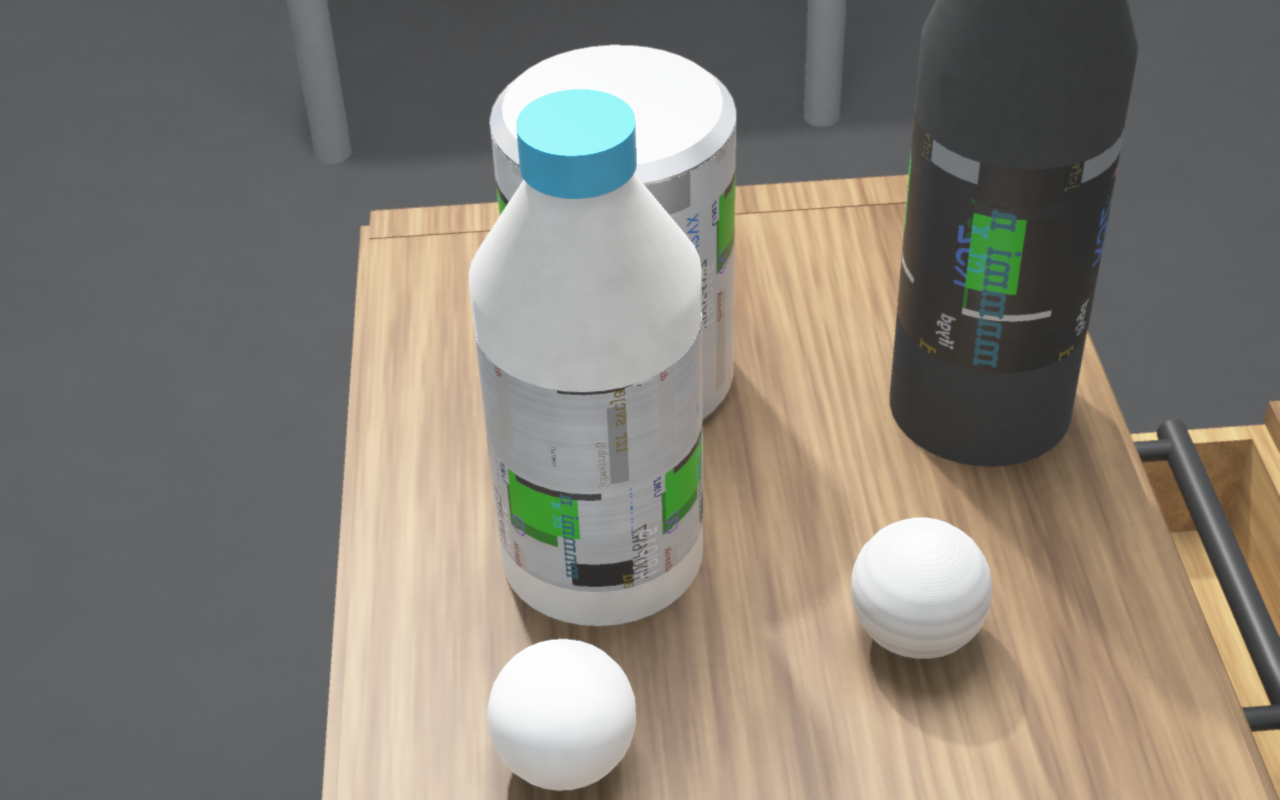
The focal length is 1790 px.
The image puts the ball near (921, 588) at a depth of 489 mm.
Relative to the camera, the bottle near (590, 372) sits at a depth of 461 mm.
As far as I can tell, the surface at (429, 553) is 552 mm from the camera.
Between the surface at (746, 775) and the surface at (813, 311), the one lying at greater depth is the surface at (813, 311).
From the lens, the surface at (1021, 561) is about 542 mm away.
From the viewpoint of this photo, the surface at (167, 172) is 1365 mm away.
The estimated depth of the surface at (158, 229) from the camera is 1311 mm.
